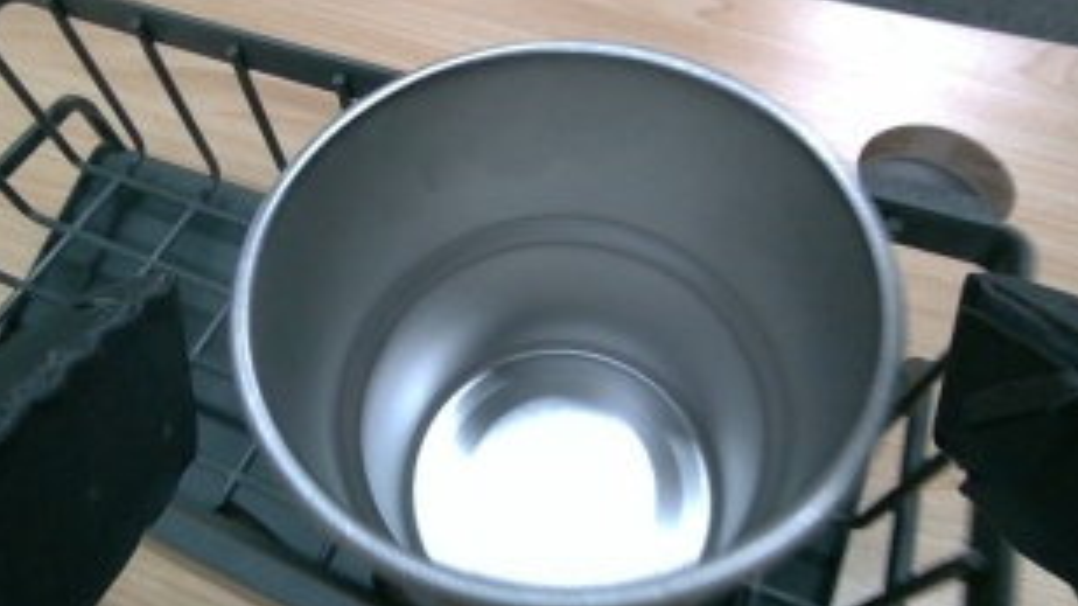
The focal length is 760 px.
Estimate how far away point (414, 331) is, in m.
0.137
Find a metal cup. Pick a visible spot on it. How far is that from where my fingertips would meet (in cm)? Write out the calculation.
Where the fingertips would meet: pixel (559, 292), depth ≈ 11.2 cm
Metal cup: pixel (694, 341), depth ≈ 13.4 cm
Forward = object depth - fingertip depth = 13.4 - 11.2 = 2.2 cm
Right of the fingertips ≈ 2.6 cm
Down from the fingertips ≈ 1.0 cm
Straight-line distance = √(forward² + right² + down²) = √(2.2² + 2.6² + 1.0²) = 3.5 cm
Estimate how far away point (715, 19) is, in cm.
31.2
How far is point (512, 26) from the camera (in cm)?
31.8
